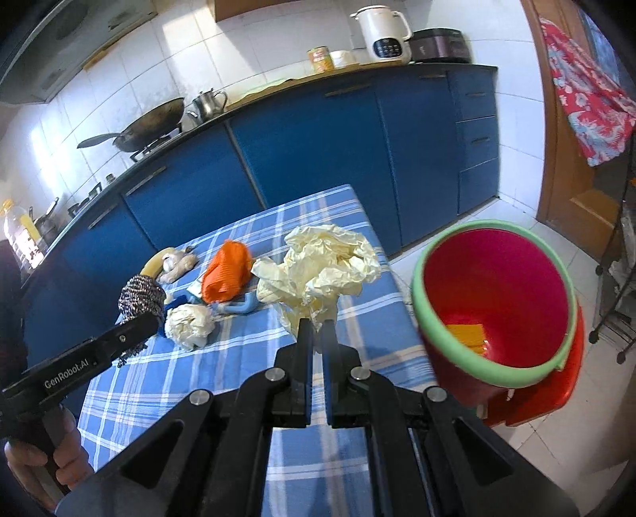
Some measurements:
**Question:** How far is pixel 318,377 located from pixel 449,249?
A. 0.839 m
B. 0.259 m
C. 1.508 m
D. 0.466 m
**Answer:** B

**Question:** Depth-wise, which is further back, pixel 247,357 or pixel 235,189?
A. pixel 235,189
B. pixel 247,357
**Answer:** A

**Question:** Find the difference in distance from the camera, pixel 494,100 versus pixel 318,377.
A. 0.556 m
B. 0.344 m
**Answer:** A

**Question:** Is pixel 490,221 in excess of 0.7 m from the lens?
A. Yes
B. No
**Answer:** B

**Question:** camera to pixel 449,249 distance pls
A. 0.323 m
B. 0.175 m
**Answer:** A

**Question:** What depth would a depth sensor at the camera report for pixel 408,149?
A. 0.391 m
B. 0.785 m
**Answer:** B

